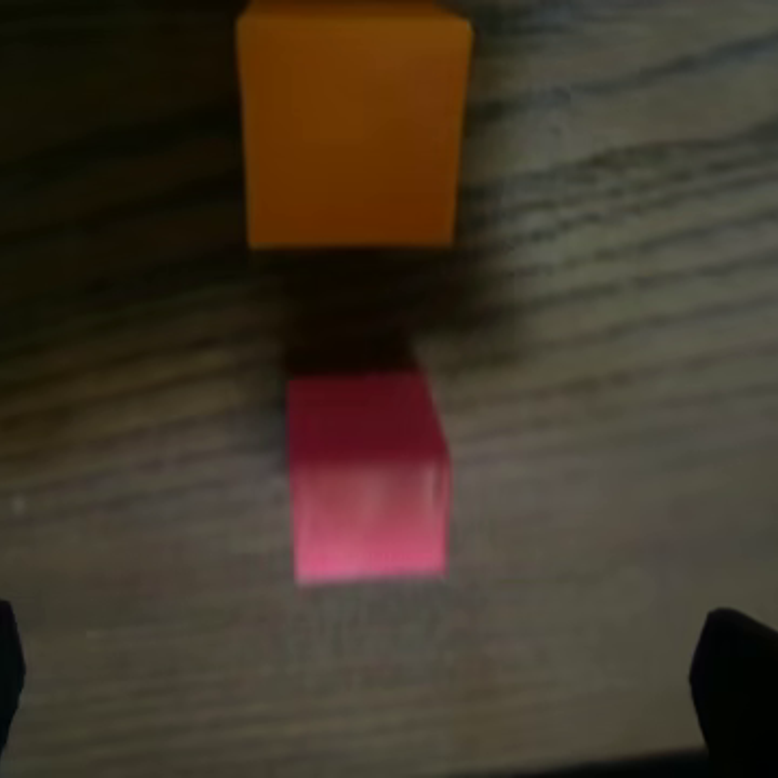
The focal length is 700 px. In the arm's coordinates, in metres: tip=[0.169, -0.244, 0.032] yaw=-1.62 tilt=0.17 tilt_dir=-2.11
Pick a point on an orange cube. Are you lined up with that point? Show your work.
Orange cube: pixel (351, 119)
Spot straight below the gripper: (337, 539)
Error right in the image ≈ 0.003 m
Error up in the image ≈ 0.066 m
Image right, in the arm's axes = (cos(yaw), sin(yaw)) = (cos(-1.62), sin(-1.62)) = (-0.049, -0.999)
Image up, in the arm's axes = (-sin(yaw), cos(yaw)) = (0.999, -0.049)
Move = error right × image right + error up × image up = 0.003 × (-0.049, -0.999) + 0.066 × (0.999, -0.049) = (0.066, -0.006) m
Goal = tip + move = (0.169, -0.244) + (0.066, -0.006) = (0.235, -0.250) m
Length of the move = √(0.066² + (-0.006)²) = 0.066 m
Lined up (within 0.02 m)? 0.066 ≥ 0.02, so no
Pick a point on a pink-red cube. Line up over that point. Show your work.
Pink-red cube: pixel (364, 476)
Spot straight below the gripper: (337, 539)
Error right in the image ≈ 0.004 m
Error up in the image ≈ 0.012 m
Image right, in the arm's axes = (cos(yaw), sin(yaw)) = (cos(-1.62), sin(-1.62)) = (-0.049, -0.999)
Image up, in the arm's axes = (-sin(yaw), cos(yaw)) = (0.999, -0.049)
Move = error right × image right + error up × image up = 0.004 × (-0.049, -0.999) + 0.012 × (0.999, -0.049) = (0.012, -0.005) m
Goal = tip + move = (0.169, -0.244) + (0.012, -0.005) = (0.181, -0.249) m
Length of the move = √(0.012² + (-0.005)²) = 0.013 m
Lined up before the move (within 0.02 m)? 0.013 < 0.02, so yes
